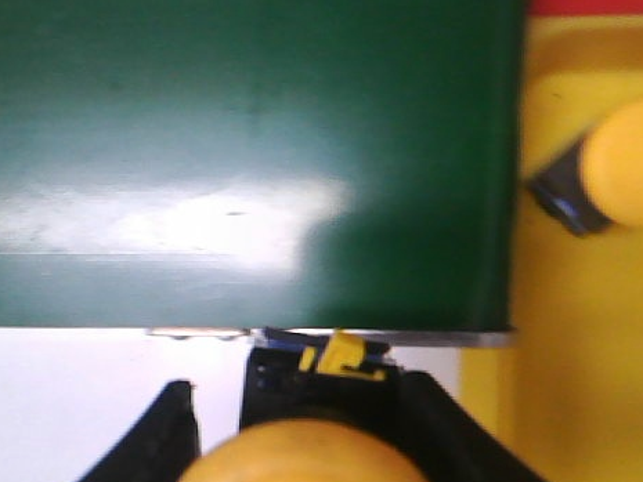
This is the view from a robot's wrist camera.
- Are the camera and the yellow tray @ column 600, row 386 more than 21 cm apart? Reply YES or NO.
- YES
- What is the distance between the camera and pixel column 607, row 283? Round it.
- Along the camera's viewing axis, pixel column 607, row 283 is 27 cm out.
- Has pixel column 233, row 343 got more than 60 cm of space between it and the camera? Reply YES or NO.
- NO
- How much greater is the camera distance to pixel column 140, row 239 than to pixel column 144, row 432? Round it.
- The depth gap between pixel column 144, row 432 and the farther pixel column 140, row 239 is 12 cm.
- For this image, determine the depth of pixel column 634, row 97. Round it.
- The distance from the camera to pixel column 634, row 97 comes out to 26 cm.
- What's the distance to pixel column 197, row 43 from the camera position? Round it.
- Pixel column 197, row 43 sits 21 cm from the camera.
